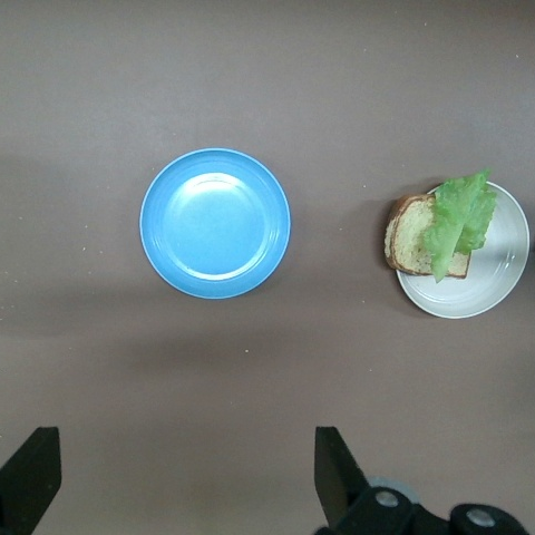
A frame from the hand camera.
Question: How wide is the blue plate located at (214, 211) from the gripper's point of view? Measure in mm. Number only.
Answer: 199

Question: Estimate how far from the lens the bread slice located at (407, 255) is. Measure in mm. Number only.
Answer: 573

